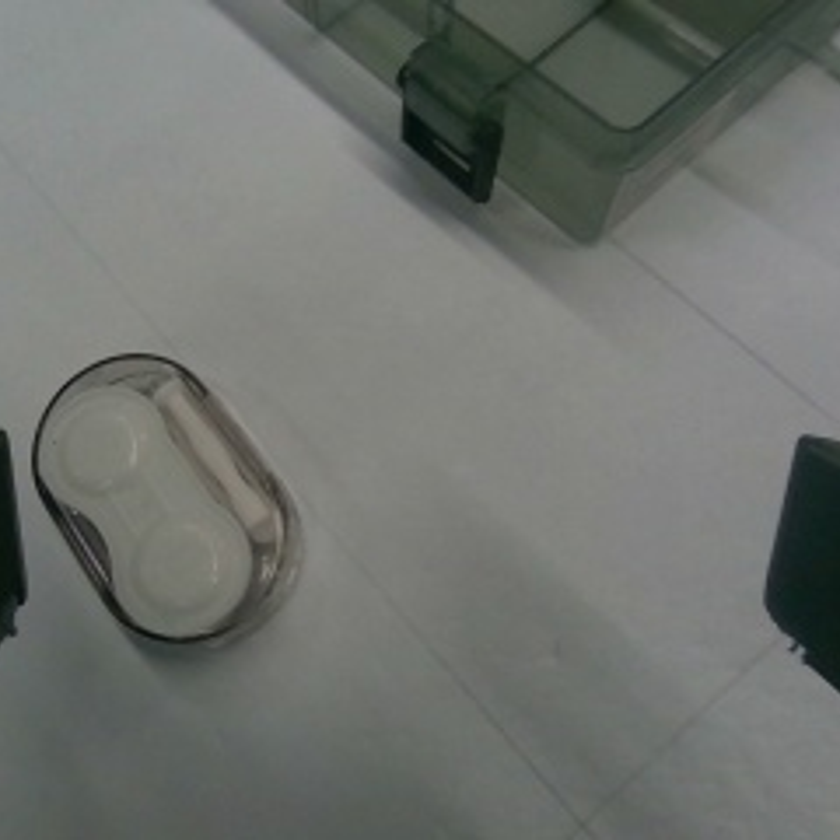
> The case — how wide is it in reality? Reply in plain English.
The real width of the case is roughly 1.6 inches.
> I'd like the real length of the case, please. Reply in plain English.
The span of the case along its longest direction is 2.5 inches.
